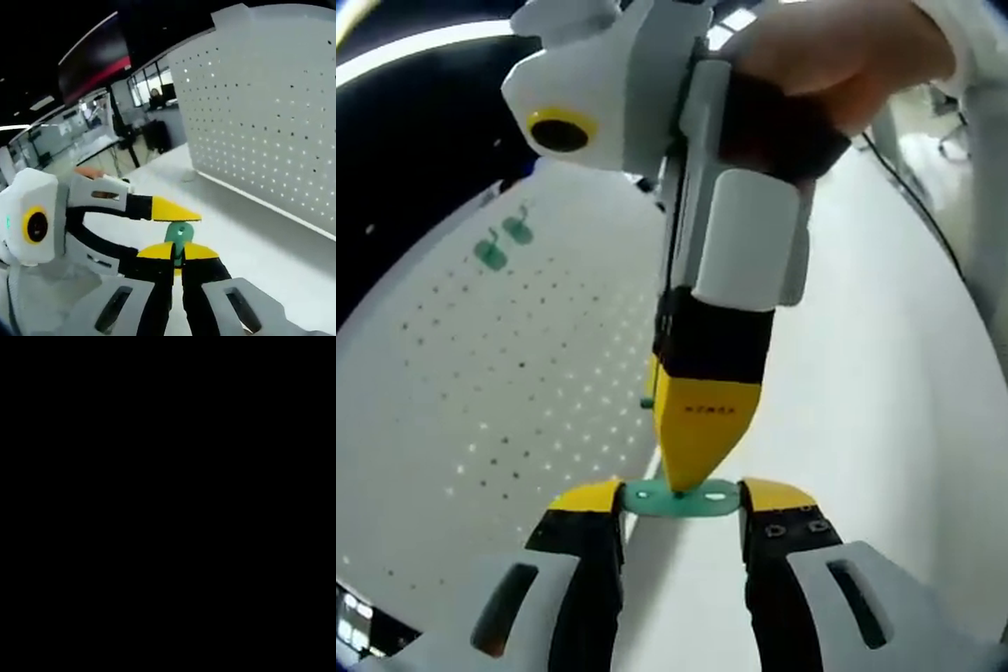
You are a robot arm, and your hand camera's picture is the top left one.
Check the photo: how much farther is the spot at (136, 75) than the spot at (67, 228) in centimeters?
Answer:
463.1
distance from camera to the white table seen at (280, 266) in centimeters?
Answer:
15.5
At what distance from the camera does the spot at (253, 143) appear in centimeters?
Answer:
24.8
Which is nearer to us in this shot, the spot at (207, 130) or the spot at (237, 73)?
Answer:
spot at (237, 73)
